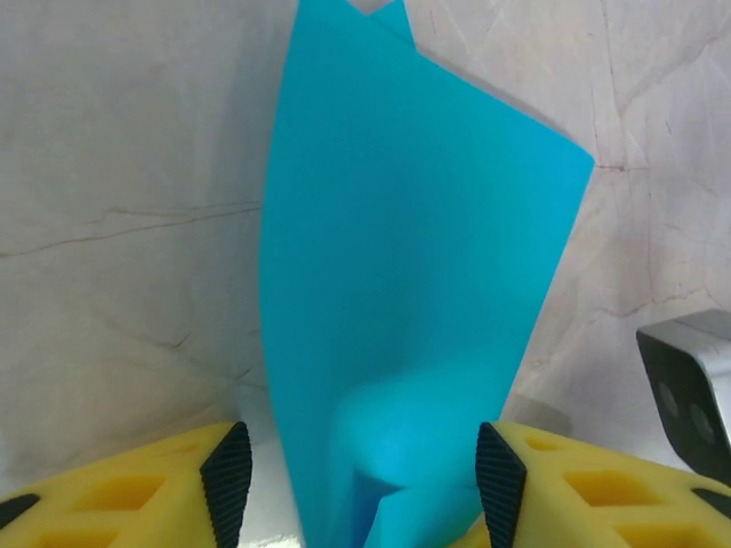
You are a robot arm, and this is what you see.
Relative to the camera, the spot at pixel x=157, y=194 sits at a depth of 8 cm.
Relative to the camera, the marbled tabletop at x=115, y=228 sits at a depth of 7 cm.
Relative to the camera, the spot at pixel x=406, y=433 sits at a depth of 11 cm.
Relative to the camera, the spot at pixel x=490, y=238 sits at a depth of 11 cm.
